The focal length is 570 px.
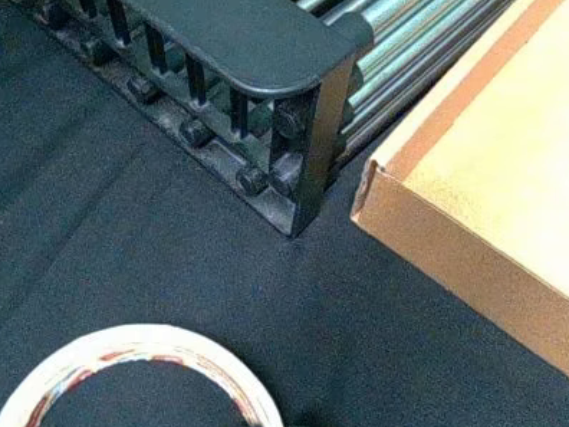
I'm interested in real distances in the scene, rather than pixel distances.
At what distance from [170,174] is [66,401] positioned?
96mm

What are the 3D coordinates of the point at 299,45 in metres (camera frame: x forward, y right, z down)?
(0.145, 0.004, -0.041)

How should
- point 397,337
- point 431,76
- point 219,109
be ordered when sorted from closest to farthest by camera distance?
point 397,337
point 219,109
point 431,76

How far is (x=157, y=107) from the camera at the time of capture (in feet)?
0.79

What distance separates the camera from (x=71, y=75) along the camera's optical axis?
256 mm

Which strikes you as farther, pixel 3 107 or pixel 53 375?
pixel 3 107

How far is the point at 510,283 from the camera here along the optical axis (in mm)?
182

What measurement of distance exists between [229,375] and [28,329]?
0.243 feet

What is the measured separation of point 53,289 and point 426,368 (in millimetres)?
135

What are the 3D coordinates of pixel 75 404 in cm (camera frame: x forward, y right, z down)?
(17.8, -6.9, 6.3)

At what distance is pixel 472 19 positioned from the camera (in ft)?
0.77

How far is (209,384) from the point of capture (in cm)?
18.4

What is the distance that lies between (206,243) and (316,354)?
5.9 centimetres

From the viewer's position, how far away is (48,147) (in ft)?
0.77

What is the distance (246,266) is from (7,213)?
96 millimetres

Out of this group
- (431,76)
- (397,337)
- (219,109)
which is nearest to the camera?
(397,337)

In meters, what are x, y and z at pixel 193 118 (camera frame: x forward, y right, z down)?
(0.227, -0.036, -0.037)

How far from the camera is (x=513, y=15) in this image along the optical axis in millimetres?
227

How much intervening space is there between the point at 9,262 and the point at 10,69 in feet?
0.33

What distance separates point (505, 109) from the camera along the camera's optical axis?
25.3cm

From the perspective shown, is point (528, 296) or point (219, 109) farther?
point (219, 109)

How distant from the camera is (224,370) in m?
0.18

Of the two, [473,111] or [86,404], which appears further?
[473,111]
